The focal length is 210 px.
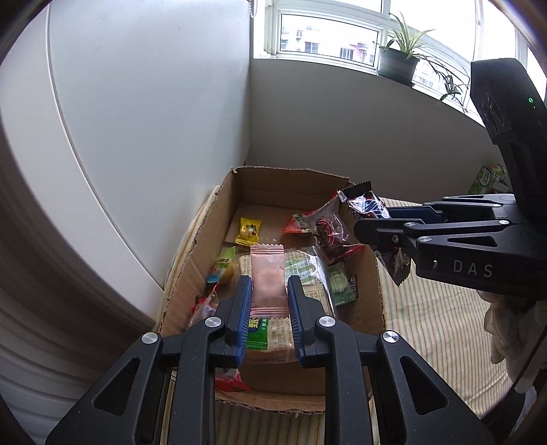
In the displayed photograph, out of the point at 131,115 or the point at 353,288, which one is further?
the point at 353,288

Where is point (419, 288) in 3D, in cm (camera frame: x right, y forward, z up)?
(20.2, 22.1, -8.3)

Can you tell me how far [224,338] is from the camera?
0.073 meters

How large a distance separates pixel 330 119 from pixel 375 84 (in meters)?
0.207

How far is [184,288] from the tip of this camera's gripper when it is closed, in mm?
85

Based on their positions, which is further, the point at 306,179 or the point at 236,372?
the point at 306,179

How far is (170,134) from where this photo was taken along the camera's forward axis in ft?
0.629

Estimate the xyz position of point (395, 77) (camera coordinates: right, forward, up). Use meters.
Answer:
(0.423, 0.478, 0.502)

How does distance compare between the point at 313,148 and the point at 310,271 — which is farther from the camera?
the point at 313,148

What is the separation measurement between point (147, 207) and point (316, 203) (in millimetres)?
220

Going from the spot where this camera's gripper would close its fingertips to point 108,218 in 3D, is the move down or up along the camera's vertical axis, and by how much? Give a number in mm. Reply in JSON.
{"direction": "up", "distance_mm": 41}

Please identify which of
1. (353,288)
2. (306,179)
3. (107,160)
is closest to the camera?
(107,160)

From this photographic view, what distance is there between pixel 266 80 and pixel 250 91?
6.5cm

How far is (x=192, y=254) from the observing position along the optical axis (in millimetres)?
184

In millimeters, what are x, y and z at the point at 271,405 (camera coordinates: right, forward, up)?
(1, 109, -126)

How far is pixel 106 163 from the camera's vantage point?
0.355 ft

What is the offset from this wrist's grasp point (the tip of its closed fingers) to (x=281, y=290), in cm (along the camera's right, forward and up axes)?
(0.7, -0.9, -0.3)

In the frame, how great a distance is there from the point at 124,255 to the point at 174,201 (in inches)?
4.17

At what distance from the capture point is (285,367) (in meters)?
0.164

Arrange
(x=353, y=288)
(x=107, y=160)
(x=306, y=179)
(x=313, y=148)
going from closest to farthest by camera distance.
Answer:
(x=107, y=160) → (x=353, y=288) → (x=306, y=179) → (x=313, y=148)

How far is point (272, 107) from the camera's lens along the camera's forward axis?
60.9 cm

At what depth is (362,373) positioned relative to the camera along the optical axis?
47 mm

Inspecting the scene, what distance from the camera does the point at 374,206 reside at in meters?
0.148

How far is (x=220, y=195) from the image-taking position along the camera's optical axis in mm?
240

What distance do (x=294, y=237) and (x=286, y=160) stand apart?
1.842 feet

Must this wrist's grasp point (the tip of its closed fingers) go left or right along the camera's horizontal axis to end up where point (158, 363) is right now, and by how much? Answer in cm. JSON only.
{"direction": "left", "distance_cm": 3.8}

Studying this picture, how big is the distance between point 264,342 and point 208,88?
343 millimetres
